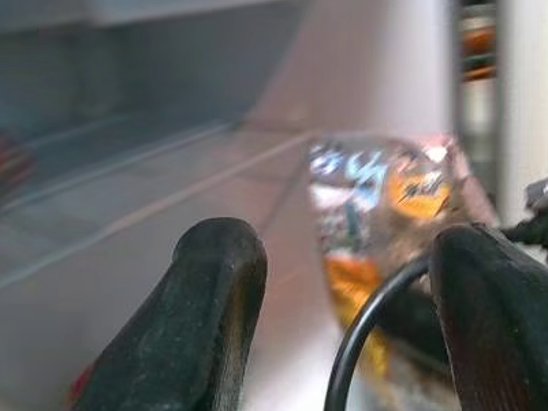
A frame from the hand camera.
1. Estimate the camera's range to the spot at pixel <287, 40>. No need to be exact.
17 inches
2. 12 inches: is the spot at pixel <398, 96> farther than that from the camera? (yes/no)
yes
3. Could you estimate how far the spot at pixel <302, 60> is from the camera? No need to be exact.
17 inches
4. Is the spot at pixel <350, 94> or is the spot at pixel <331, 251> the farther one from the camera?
the spot at pixel <350, 94>
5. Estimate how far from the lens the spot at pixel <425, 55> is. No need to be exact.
15 inches
